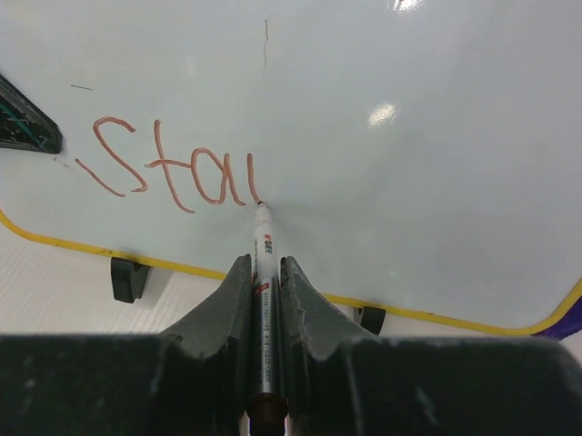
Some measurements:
Estimate how far from the lens the point at (x=221, y=138) is. Round it. Reply in plain English. The point at (x=221, y=138) sits 19 cm from the camera.
Is the point at (x=470, y=213) nearer to the camera than the point at (x=225, y=331), or the other way round? Reply in plain English. Comparing the point at (x=225, y=331) with the point at (x=470, y=213), the nearer to the camera is the point at (x=225, y=331).
Compare the depth of the point at (x=157, y=141) and the point at (x=441, y=277). Which is farther? Reply in plain English. Of the point at (x=157, y=141) and the point at (x=441, y=277), the one sitting further away is the point at (x=441, y=277).
I'd like the distance from the camera to the point at (x=497, y=313). Round it. Reply in plain English. The point at (x=497, y=313) is at a depth of 24 cm.
Checking: how far is the point at (x=275, y=222) from my camera right now? Round it. Reply in plain English. Along the camera's viewing axis, the point at (x=275, y=222) is 22 cm out.
How far is the point at (x=221, y=138) located from the point at (x=275, y=222)? Round it. Reply in plain English. Going straight from the point at (x=221, y=138) to the point at (x=275, y=222) covers 5 cm.
